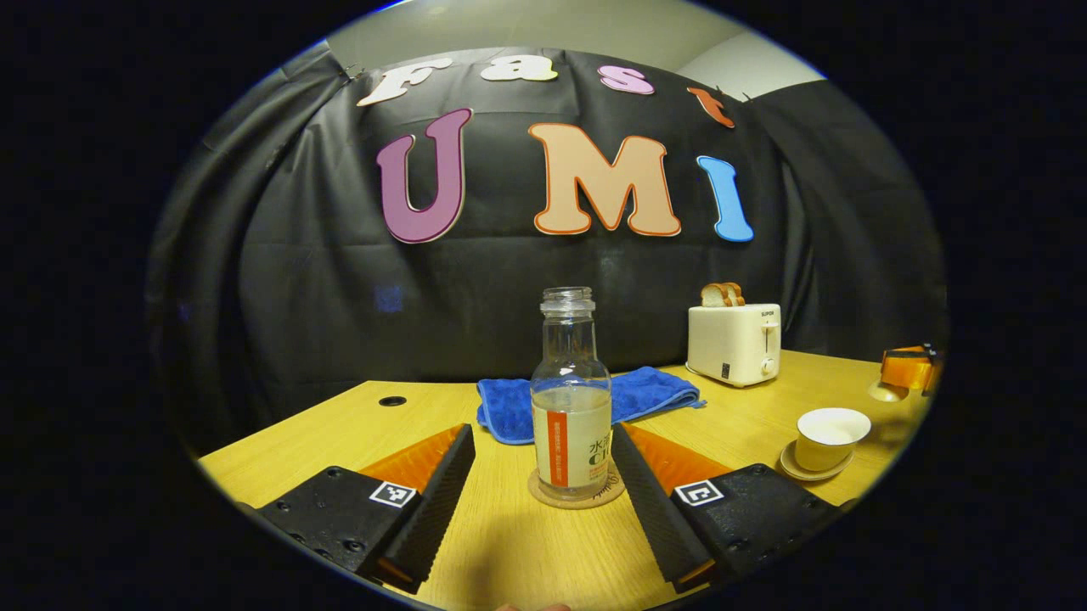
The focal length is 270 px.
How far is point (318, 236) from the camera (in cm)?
46.1
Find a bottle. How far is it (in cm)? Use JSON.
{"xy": [571, 378], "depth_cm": 16.0}
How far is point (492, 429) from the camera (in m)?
0.289
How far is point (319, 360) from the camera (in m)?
0.490
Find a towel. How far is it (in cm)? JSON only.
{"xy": [650, 391], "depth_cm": 34.7}
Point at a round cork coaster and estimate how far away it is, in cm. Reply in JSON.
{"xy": [613, 489], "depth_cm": 17.2}
